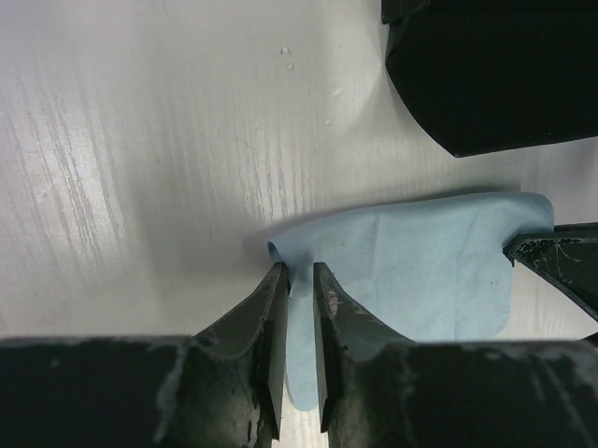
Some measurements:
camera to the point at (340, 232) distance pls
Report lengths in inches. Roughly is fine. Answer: Around 6 in.
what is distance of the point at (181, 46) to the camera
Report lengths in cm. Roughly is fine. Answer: I'd estimate 12 cm.
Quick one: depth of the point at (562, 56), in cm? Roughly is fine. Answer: It's 17 cm away.
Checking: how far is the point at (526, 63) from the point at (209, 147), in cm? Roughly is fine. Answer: About 15 cm.
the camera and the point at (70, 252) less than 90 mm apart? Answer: No
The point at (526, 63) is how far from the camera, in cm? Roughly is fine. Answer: 16 cm, roughly.
